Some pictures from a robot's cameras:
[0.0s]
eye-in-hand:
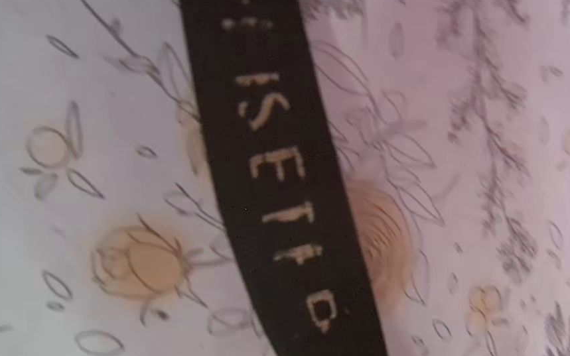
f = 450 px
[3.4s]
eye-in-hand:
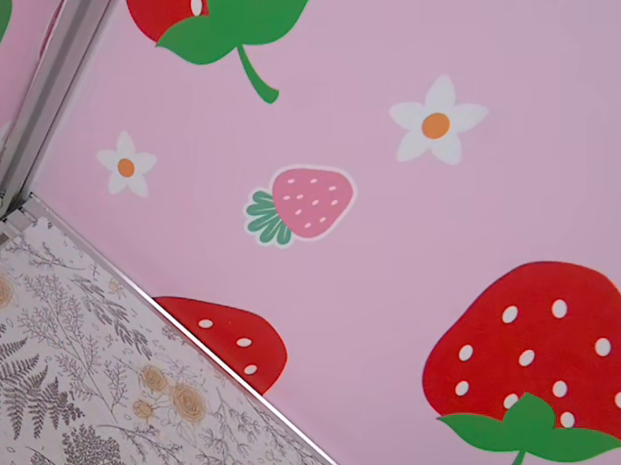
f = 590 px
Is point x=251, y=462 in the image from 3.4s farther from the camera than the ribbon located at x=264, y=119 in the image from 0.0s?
yes
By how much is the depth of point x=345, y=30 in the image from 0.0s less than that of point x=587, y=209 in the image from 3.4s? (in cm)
41.6 cm
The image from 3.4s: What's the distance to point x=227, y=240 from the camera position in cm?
60.4 cm
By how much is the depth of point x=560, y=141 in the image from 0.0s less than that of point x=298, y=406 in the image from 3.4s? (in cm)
51.6 cm
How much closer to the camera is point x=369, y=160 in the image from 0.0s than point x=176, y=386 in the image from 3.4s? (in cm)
43.0 cm
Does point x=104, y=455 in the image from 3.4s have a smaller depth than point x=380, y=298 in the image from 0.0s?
no
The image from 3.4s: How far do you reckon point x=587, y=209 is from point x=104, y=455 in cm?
40.7 cm
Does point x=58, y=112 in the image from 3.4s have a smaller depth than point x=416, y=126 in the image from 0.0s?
no
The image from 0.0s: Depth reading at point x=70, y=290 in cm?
11.4 cm
